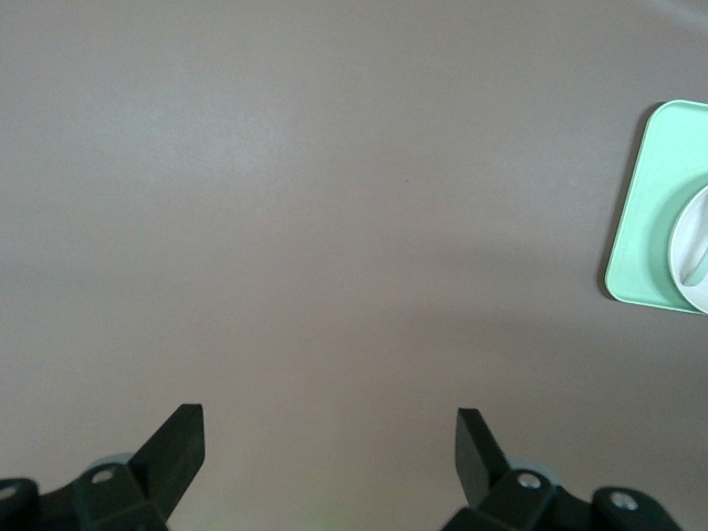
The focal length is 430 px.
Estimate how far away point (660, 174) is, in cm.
56.2
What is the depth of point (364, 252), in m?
0.580
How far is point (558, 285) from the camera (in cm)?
59.0
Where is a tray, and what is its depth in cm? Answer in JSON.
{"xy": [669, 176], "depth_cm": 56.3}
